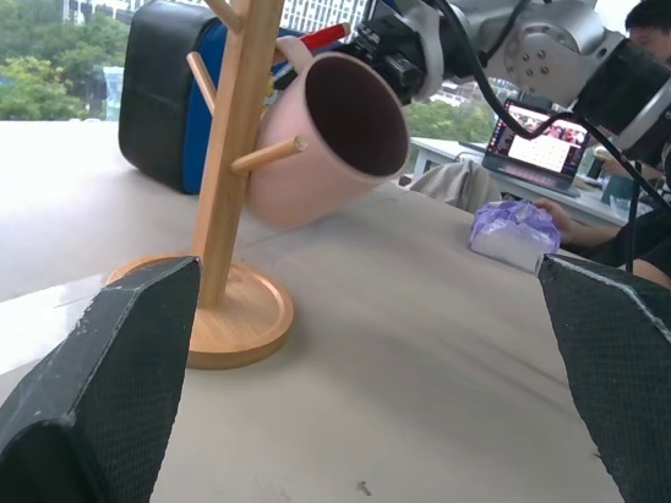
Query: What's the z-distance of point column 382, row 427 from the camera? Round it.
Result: 26 centimeters.
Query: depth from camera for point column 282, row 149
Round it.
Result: 23 centimeters.
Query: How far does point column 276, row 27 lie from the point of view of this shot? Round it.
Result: 23 centimeters.
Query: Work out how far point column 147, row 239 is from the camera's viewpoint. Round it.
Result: 38 centimeters.
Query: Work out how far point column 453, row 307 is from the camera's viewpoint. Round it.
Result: 43 centimeters.
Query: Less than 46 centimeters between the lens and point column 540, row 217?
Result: No.
